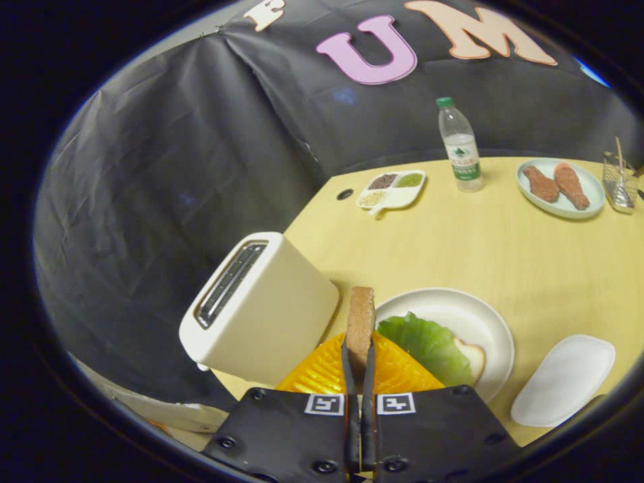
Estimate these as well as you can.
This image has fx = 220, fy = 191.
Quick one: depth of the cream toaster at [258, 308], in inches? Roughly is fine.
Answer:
roughly 9 inches
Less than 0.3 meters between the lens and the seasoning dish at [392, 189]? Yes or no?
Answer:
no
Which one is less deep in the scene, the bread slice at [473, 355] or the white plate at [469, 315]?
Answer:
the bread slice
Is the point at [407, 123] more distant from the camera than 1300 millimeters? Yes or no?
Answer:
no
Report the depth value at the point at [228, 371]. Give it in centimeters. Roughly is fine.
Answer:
roughly 19 centimeters
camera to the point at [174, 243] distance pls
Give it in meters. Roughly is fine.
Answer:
roughly 0.61 meters
